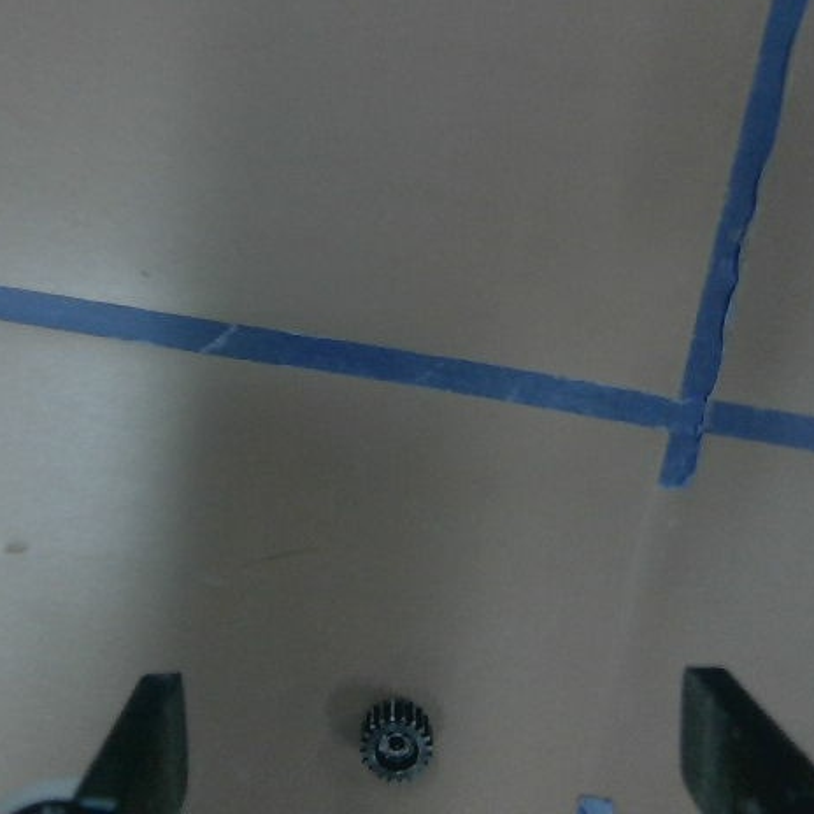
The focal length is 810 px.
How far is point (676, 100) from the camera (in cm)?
21.8
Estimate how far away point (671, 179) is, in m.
0.22
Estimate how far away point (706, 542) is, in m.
0.23
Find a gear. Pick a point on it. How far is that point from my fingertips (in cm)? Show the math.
Where the fingertips would meet: at (427, 687), depth ~ 16.0 cm
Gear: at (395, 742), depth ~ 24.3 cm
Forward = object depth - fingertip depth = 24.3 - 16.0 = 8.3 cm
Right of the fingertips ~ -0.3 cm
Down from the fingertips ~ 4.7 cm
Total distance = sqrt(forward**2 + right**2 + down**2) = sqrt(8.3**2 + (-0.3)**2 + 4.7**2) = 9.5 cm
